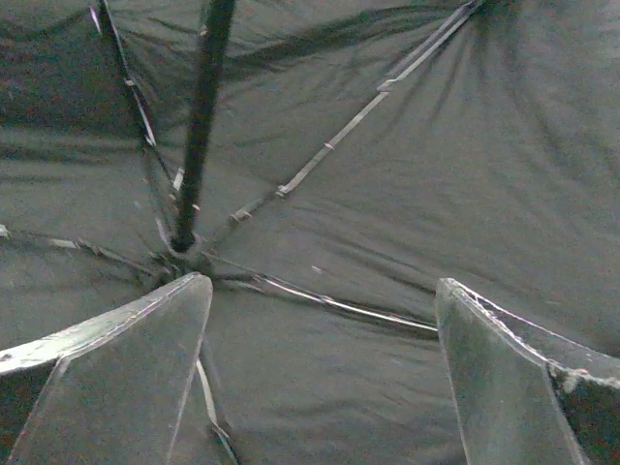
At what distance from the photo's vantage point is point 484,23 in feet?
1.561

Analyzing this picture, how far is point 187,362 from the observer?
132 millimetres

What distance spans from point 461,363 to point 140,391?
85 mm

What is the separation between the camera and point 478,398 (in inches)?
4.04

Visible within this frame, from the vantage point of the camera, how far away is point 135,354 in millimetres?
99

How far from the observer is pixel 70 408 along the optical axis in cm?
7.6

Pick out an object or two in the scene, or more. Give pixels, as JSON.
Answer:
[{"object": "ribs", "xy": [333, 145]}]

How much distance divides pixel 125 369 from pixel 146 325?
13 millimetres

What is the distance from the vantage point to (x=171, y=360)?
0.395 ft

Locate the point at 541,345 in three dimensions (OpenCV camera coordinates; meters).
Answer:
(0.047, 0.023, 0.082)

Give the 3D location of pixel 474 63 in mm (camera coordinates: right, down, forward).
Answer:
(193, -198, 481)

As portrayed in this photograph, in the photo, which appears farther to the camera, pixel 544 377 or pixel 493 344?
pixel 493 344

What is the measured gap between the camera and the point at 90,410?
0.082m

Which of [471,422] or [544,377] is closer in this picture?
[544,377]

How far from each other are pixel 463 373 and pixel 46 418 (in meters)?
0.098

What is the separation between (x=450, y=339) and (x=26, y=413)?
0.107 metres

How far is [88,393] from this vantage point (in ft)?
0.268
